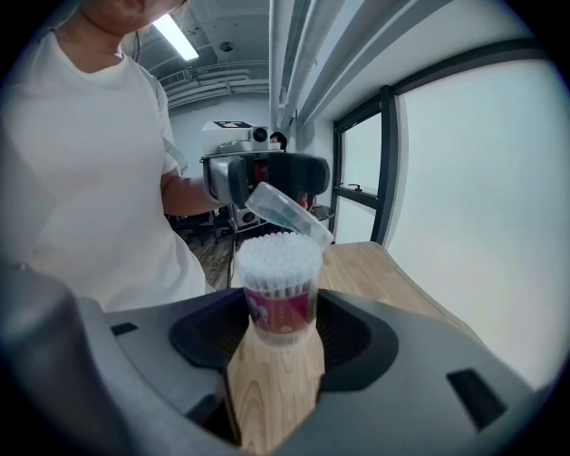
Operator: i need the depth for point (352, 269)
I need it in centimeters.
Robot: approximately 51.6 cm
Operator: Point (362, 199) — depth, in centimeters?
Robot: approximately 117.6 cm
Operator: Which object lies further away from the lens, point (366, 178) or point (323, 267)?
Robot: point (366, 178)
Operator: What's the spatial distance between point (366, 178) and the dark red label @ (280, 310), in centimeters?
Robot: approximately 142.0 cm
Operator: How much is the distance from point (342, 220) to point (352, 269), in centimeters?
Robot: approximately 127.8 cm
